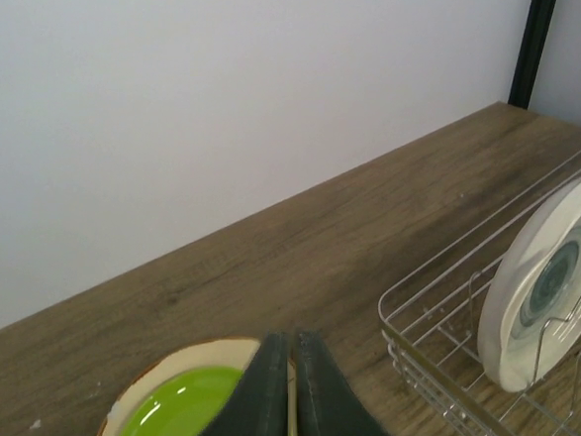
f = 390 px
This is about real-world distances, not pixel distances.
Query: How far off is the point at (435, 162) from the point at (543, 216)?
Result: 41.4cm.
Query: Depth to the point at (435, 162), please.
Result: 64.7cm.
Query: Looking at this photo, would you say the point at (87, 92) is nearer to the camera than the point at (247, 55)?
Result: Yes.
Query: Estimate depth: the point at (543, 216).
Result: 25.0cm.
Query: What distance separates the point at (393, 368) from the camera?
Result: 37.9cm.
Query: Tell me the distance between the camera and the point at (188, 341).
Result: 43.5cm.
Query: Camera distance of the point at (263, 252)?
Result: 53.2cm.
